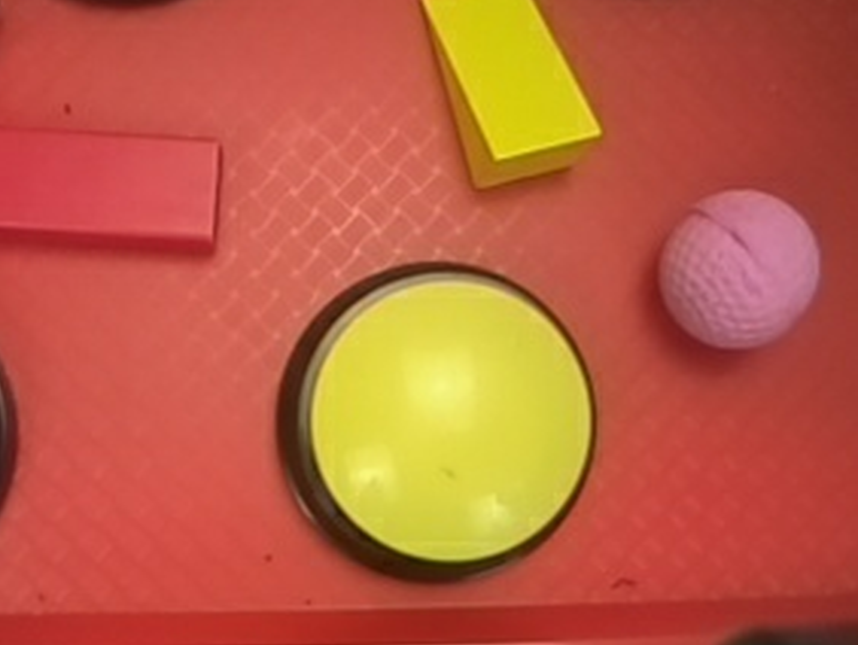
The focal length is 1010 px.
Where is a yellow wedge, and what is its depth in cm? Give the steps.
Pixel: (503, 74)
Edges: (448, 93), (565, 59)
Size in the image = √((565 - 448)² + (93 - 59)²) = 122 px
Physical size ≈ 3.3 cm
Depth = focal length × physical size / size in the image = 1010 × 3.3 / 122 = 27.3 cm
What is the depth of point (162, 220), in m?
0.28
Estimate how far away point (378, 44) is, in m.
0.29
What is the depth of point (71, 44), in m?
0.29
